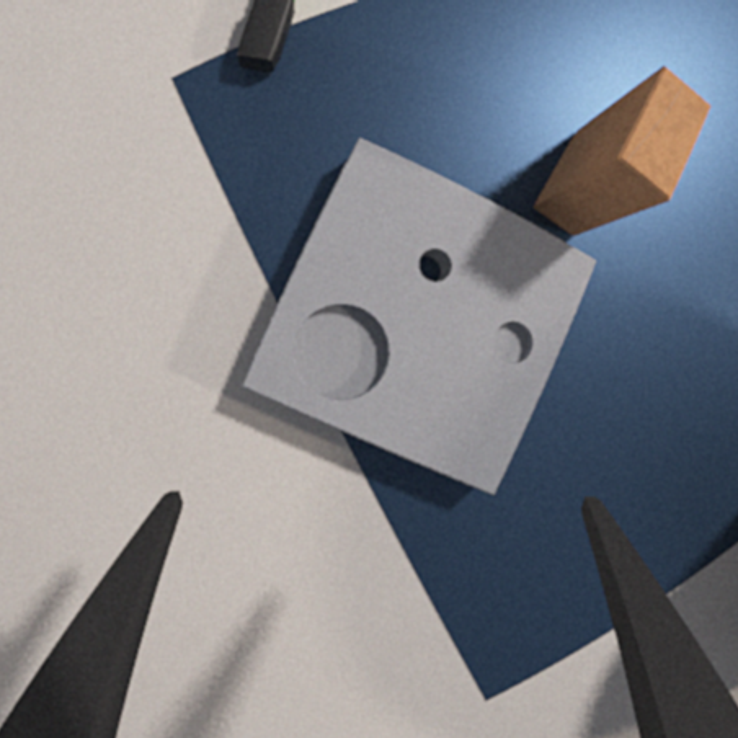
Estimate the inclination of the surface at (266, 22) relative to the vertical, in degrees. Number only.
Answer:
90
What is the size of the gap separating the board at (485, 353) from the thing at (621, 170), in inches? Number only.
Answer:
0.4
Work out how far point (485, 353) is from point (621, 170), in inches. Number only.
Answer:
2.7
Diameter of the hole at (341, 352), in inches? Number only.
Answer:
1.1
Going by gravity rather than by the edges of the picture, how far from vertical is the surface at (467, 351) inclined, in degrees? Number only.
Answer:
90
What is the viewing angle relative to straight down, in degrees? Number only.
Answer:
6
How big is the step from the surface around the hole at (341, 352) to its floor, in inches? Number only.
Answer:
0.2
